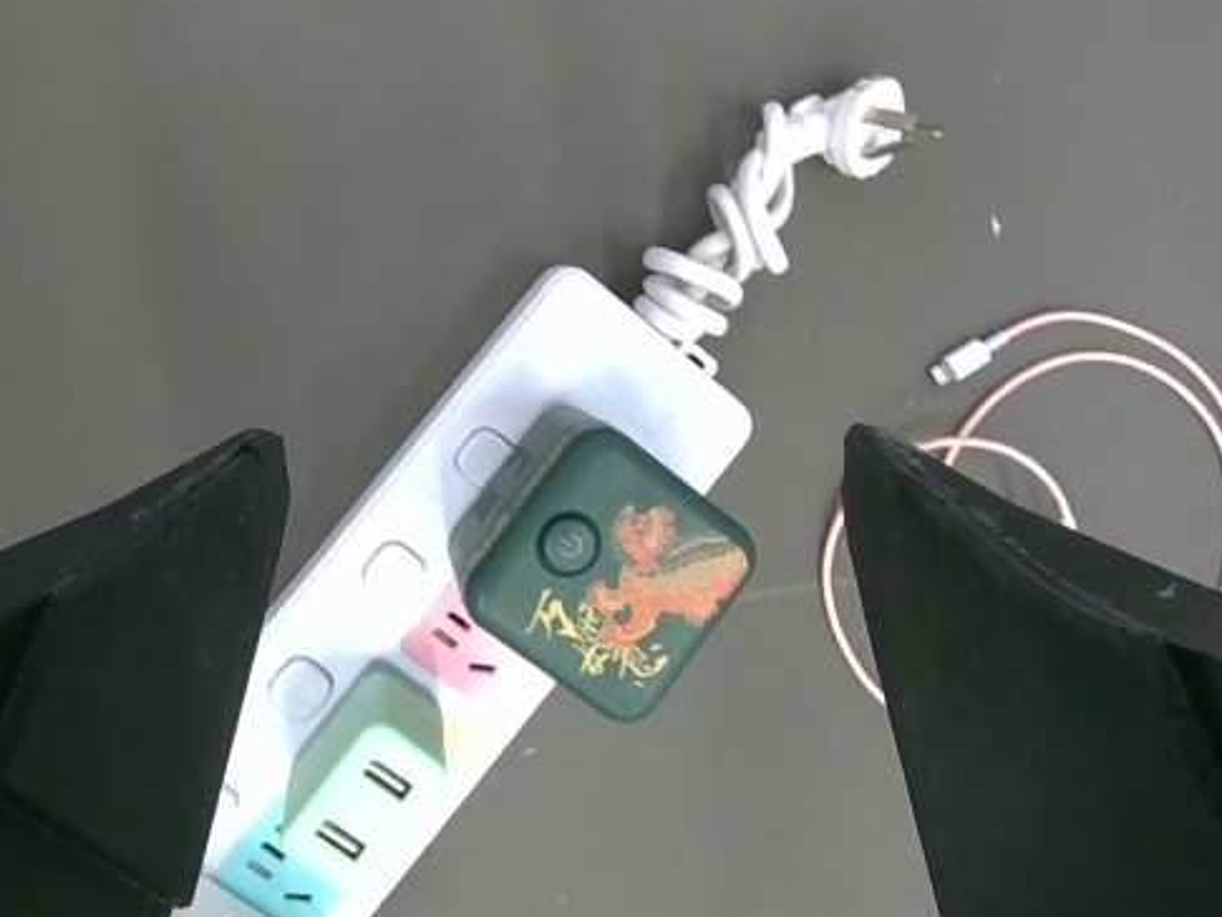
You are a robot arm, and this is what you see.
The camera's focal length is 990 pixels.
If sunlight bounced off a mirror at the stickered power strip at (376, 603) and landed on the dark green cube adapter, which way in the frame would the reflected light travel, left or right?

right

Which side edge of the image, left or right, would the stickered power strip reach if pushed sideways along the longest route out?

right

